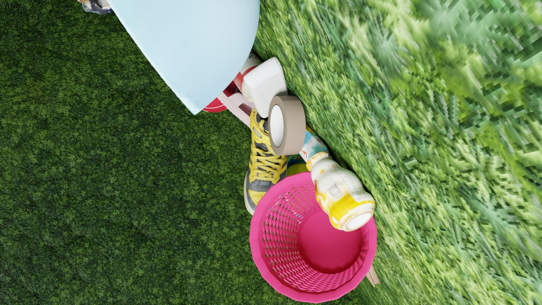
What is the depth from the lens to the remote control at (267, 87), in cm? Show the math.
Edge pixels: (244, 96), (281, 65)
Real span across the line of sight ≈ 7.8 cm
Apparent span = √((281 − 244)² + (96 − 65)²) = 48 px
Focal length ≈ 390 px
Depth = focal length × real span / apparent span = 390 × 7.8 / 48 = 63.4 cm
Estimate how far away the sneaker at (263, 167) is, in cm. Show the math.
Edge pixels: (256, 110), (248, 211)
Real span across the line of sight ≈ 19.8 cm
Apparent span = √((256 − 248)² + (211 − 110)²) = 101 px
Depth = focal length × real span / apparent span = 390 × 19.8 / 101 = 76.5 cm
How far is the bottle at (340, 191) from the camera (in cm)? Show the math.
Edge pixels: (311, 157), (363, 225)
Real span across the line of sight ≈ 11.4 cm
Apparent span = √((363 − 311)² + (225 − 157)²) = 86 px
Depth = focal length × real span / apparent span = 390 × 11.4 / 86 = 51.7 cm
